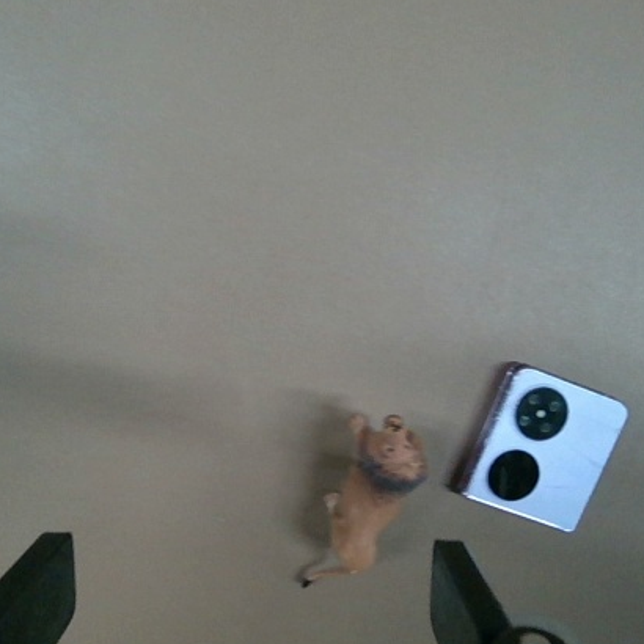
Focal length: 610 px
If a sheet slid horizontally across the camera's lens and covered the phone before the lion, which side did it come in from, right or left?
right
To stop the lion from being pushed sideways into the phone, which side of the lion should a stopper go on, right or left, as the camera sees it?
right
